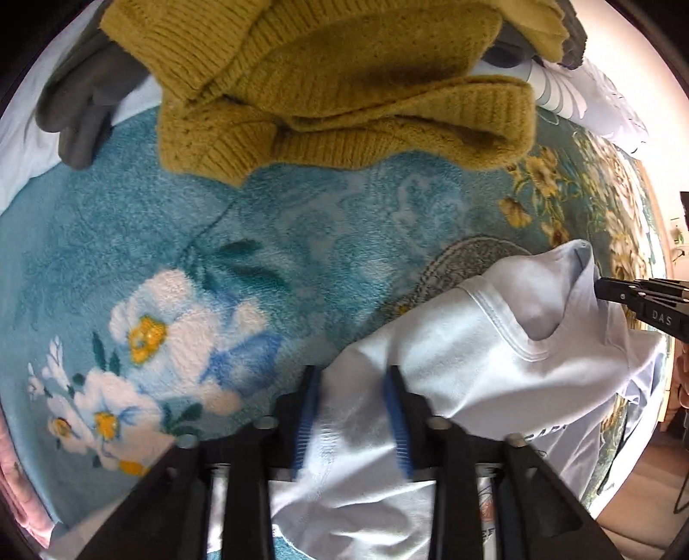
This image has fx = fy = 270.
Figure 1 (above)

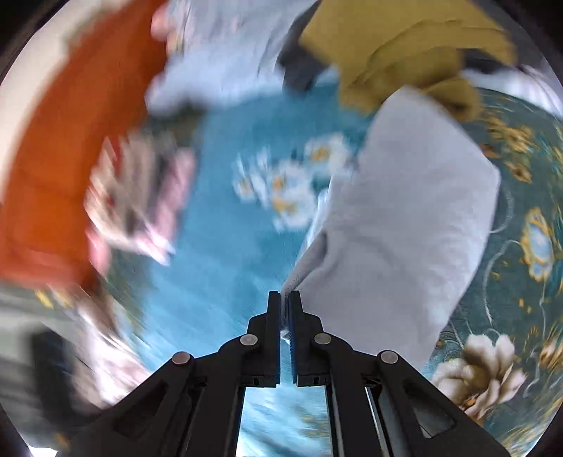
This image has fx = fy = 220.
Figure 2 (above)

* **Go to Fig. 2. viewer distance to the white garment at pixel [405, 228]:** 18 centimetres
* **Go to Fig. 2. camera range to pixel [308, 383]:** 6 centimetres
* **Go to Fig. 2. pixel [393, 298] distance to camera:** 17 centimetres
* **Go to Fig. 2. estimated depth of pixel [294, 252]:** 28 centimetres
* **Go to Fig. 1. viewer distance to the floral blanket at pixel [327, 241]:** 13 centimetres
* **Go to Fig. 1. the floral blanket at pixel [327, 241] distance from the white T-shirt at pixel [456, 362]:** 9 centimetres
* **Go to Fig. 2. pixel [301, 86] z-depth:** 31 centimetres
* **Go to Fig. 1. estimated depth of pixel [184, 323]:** 12 centimetres
